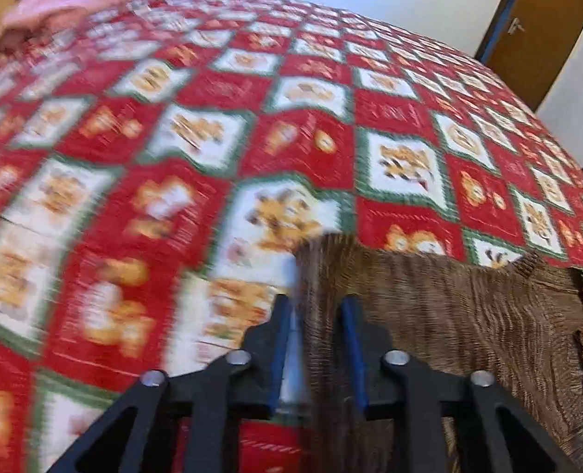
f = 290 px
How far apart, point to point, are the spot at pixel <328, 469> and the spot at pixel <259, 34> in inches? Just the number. 21.5
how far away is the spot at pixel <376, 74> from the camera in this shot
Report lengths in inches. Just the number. 13.4
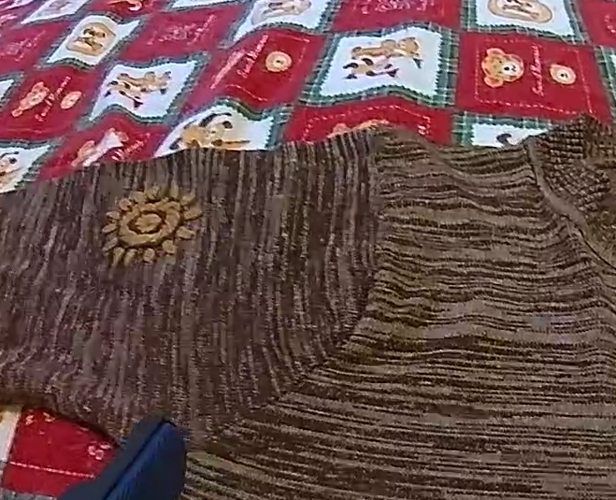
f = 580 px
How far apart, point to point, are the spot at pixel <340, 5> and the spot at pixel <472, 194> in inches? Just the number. 9.6
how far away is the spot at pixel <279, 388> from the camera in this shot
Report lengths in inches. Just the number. 7.8
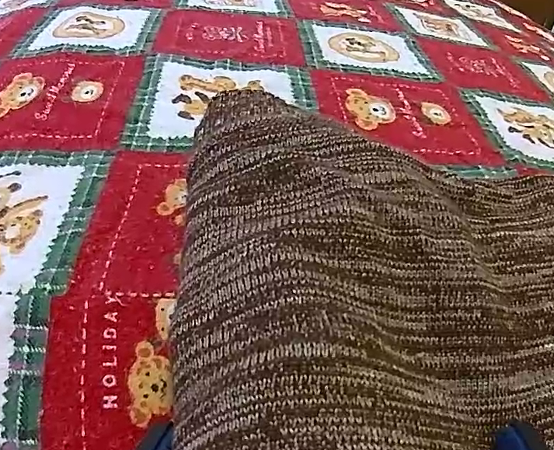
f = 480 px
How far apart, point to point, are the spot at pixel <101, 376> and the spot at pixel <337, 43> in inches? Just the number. 10.0
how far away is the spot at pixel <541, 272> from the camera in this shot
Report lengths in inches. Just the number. 5.8
